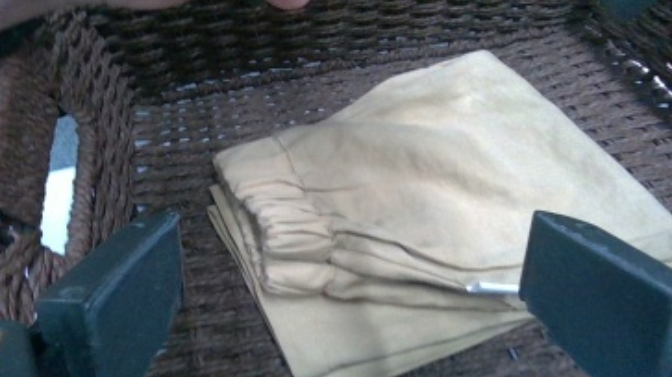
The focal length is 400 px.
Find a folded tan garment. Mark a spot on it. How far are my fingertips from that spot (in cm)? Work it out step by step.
Where the fingertips would meet: pixel (345, 230), depth ~ 11.2 cm
Folded tan garment: pixel (441, 226), depth ~ 21.4 cm
Ahead = object depth - fingertip depth = 21.4 - 11.2 = 10.2 cm
Right of the fingertips ~ 5.9 cm
Down from the fingertips ~ 0.4 cm
Total distance = sqrt(ahead**2 + right**2 + down**2) = sqrt(10.2**2 + 5.9**2 + 0.4**2) = 11.8 cm
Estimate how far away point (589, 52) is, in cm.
31.2
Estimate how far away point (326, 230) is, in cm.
19.8
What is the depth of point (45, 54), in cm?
18.4
